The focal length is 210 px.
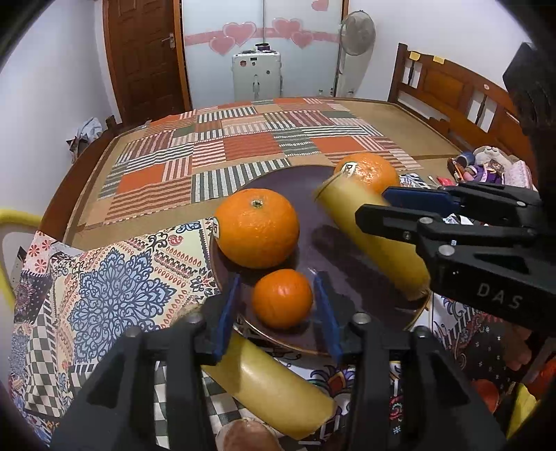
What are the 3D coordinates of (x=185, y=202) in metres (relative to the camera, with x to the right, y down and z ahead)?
(-0.235, -0.054, 0.503)

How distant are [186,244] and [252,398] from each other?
148mm

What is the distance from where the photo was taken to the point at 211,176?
1.885ft

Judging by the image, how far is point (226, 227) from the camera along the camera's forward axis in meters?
0.138

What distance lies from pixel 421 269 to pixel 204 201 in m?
0.487

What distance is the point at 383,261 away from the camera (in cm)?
12.8

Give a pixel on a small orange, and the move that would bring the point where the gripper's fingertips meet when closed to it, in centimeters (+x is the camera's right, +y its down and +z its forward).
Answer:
(282, 298), offset (0.2, 0.2, -2.8)

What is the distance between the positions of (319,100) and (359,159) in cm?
117.4

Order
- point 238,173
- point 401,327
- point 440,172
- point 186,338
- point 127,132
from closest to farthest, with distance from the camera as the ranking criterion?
point 186,338, point 401,327, point 238,173, point 440,172, point 127,132

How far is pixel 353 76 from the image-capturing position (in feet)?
5.118

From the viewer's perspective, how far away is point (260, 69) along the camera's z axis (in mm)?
1260

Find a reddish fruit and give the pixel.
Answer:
(246, 437)

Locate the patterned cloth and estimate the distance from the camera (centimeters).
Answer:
[117, 288], 15.7 centimeters

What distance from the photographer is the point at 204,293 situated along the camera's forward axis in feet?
0.527

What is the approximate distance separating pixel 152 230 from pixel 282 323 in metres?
0.456

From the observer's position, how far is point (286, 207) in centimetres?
15.2

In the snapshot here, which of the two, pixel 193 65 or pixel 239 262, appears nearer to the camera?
pixel 239 262

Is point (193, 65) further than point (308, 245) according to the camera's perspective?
Yes

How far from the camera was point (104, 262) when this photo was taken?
17.3cm

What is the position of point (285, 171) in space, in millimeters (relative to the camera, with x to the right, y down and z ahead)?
(7, -57, 228)

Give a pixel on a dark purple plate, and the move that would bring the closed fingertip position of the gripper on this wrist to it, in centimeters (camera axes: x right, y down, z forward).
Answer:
(347,267), offset (5.7, 0.1, 3.7)
